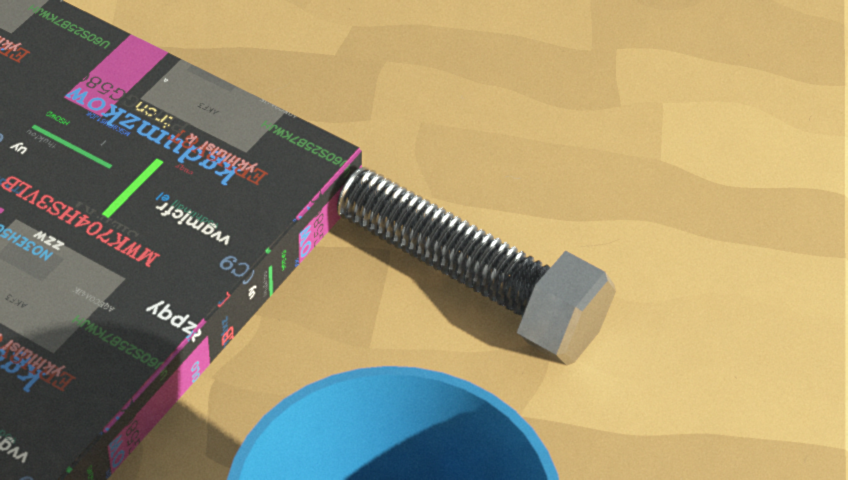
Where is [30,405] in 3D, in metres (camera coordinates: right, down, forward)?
(-0.120, 0.051, 0.623)

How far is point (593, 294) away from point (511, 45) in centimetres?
14.8

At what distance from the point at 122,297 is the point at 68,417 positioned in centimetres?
4.9

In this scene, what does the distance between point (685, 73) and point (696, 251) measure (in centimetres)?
8.7

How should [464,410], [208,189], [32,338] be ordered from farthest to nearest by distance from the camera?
1. [208,189]
2. [32,338]
3. [464,410]

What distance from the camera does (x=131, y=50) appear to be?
2.373ft

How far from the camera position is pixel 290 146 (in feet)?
2.283

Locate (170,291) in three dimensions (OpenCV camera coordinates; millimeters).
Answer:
(-81, 17, 653)

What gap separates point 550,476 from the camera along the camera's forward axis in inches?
21.11

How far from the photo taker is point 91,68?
2.352ft

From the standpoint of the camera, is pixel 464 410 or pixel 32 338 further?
pixel 32 338

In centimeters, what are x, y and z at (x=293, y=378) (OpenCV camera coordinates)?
(-4.2, 4.5, 66.2)

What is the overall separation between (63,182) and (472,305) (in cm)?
14.3

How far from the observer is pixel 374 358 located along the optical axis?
0.668 m

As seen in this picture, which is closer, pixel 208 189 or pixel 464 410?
pixel 464 410

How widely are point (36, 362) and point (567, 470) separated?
170mm

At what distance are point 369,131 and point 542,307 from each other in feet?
0.387

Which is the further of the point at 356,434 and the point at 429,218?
the point at 429,218

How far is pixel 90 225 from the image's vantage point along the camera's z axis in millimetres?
670

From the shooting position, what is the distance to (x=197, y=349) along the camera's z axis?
25.62 inches

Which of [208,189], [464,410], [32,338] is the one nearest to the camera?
[464,410]

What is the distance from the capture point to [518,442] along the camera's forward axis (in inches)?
21.59

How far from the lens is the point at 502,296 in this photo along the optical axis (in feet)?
2.190
